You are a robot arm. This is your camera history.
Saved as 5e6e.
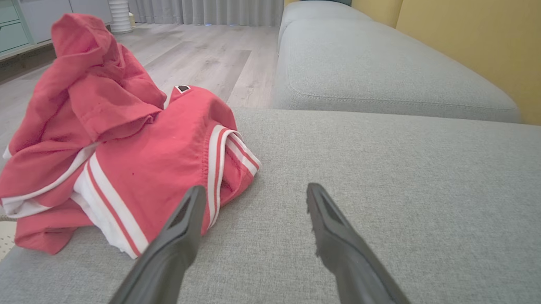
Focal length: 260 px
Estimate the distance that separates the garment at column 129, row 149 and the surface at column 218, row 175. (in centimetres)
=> 6.9
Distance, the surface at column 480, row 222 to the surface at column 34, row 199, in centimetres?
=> 37.1
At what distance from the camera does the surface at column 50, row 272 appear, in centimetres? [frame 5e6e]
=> 17.6
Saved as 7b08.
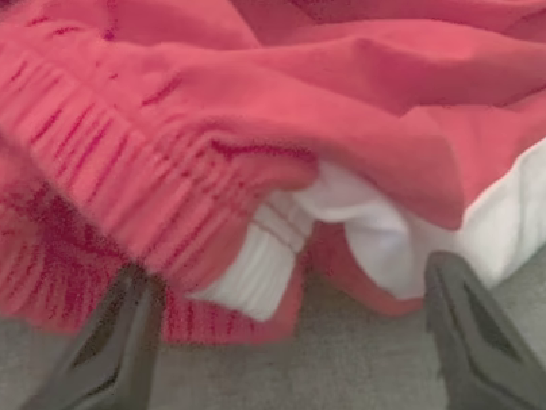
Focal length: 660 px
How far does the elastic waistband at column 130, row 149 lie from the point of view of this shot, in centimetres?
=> 9.7
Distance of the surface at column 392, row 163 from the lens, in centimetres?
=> 10.9
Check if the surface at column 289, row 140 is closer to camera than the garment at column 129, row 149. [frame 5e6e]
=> No
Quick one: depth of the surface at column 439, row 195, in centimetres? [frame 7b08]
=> 11.6
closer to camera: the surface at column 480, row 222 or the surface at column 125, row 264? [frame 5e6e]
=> surface at column 125, row 264
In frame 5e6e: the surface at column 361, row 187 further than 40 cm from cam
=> No
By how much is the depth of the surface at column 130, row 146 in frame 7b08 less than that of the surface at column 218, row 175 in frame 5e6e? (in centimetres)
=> 10.7
